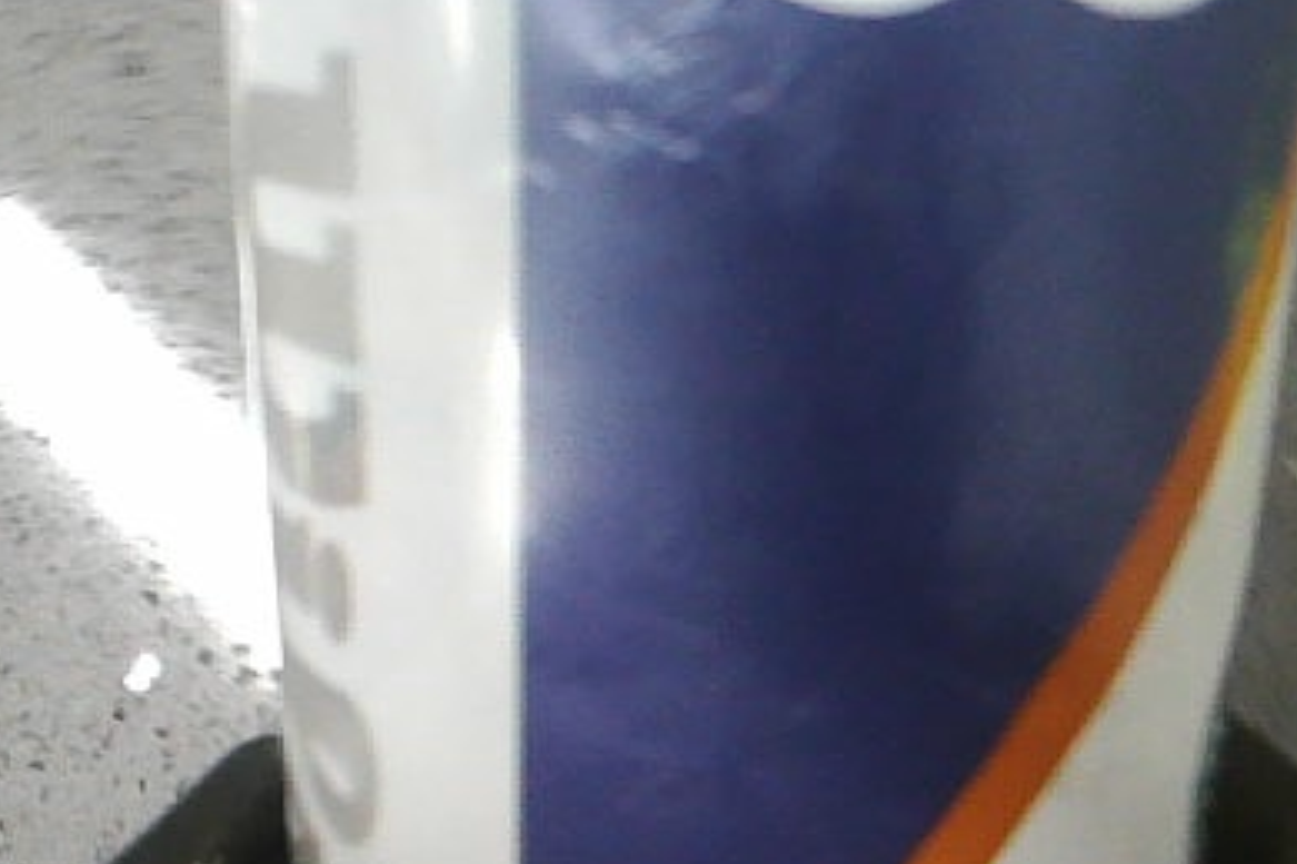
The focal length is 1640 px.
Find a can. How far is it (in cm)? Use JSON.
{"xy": [771, 35], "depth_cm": 7.1}
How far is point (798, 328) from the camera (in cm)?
7.6
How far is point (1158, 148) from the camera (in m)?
0.078
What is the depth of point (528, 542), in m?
0.080
